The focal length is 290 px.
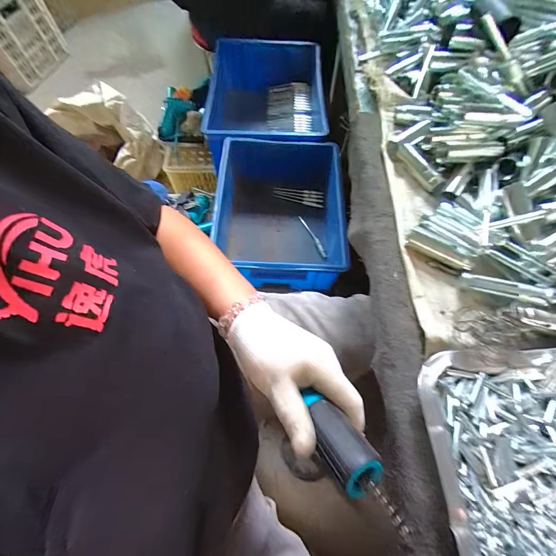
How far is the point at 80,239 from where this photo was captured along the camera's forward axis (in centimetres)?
18.1

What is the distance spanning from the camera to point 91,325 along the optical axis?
0.165 meters

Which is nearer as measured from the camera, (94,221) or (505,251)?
(94,221)

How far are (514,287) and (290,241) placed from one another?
461mm

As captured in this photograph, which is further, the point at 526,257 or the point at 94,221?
the point at 526,257

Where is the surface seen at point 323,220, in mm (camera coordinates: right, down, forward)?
(114, -146, 722)

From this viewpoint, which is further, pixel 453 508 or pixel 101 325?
pixel 453 508

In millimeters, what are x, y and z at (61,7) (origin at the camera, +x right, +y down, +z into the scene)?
(-1087, -1358, 1447)

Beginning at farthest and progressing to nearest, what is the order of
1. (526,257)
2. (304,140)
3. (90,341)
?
(304,140) > (526,257) > (90,341)

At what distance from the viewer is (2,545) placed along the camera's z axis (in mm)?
123

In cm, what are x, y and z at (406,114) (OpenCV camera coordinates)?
(18.2, -23.3, 41.0)

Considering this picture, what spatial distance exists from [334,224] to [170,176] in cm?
48.5

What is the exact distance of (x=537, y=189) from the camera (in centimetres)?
31.1

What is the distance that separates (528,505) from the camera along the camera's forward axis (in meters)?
0.213

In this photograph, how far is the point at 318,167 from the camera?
69.6 cm

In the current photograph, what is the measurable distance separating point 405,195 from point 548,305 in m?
0.185

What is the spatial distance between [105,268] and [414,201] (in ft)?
1.121

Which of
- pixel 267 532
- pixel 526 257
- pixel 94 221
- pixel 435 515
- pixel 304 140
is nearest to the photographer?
pixel 94 221

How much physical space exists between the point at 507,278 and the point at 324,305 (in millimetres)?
231

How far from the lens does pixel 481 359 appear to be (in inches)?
9.86

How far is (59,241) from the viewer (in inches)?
6.50

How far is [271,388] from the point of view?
0.238 m

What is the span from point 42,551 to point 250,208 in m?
0.693
